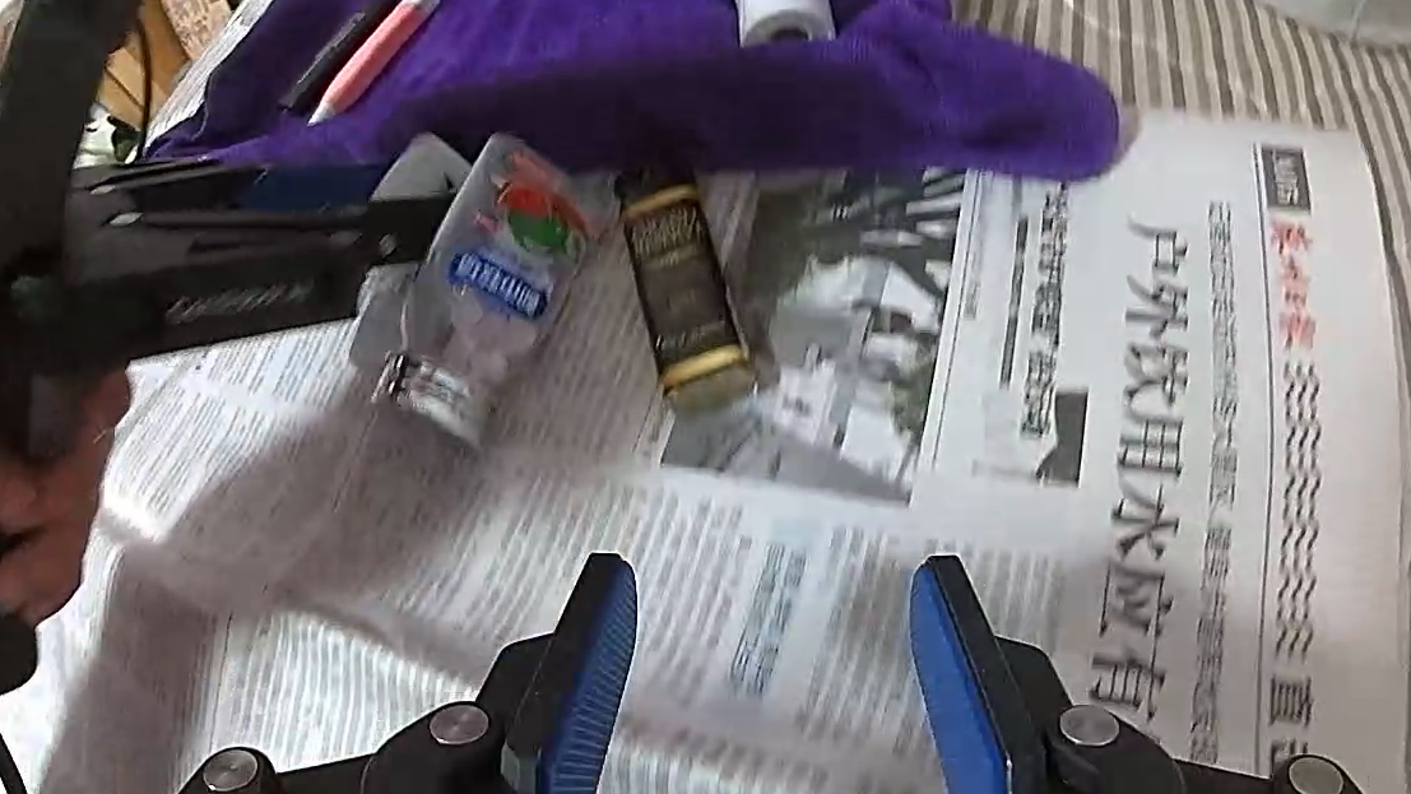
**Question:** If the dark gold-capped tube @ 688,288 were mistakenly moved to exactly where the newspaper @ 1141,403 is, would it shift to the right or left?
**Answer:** Right.

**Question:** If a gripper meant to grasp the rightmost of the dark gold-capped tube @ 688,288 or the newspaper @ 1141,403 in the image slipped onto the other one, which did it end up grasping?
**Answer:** The dark gold-capped tube.

